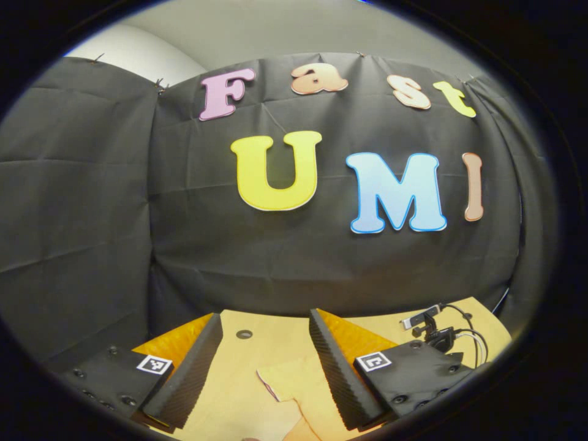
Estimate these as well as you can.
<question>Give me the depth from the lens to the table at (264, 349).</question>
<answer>486 millimeters.</answer>
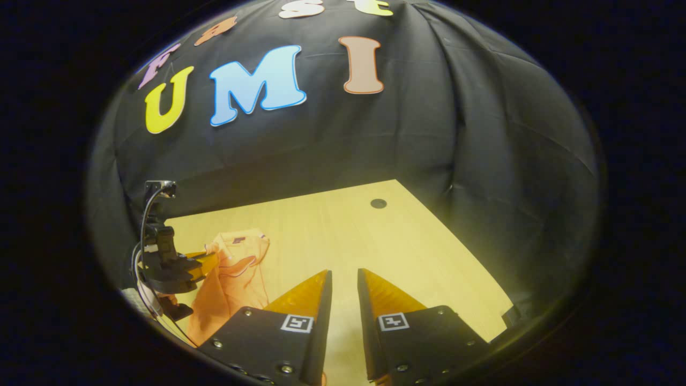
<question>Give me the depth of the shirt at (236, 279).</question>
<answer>296 millimeters.</answer>
